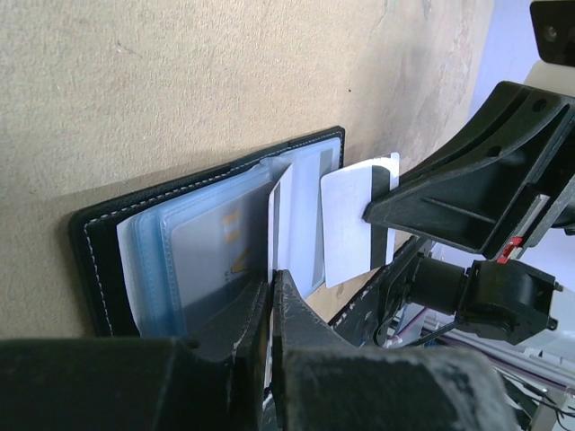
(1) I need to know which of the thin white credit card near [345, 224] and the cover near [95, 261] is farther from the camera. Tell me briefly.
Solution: The thin white credit card.
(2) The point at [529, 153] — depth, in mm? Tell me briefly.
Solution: About 197 mm from the camera.
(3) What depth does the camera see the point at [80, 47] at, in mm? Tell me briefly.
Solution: Looks like 83 mm.
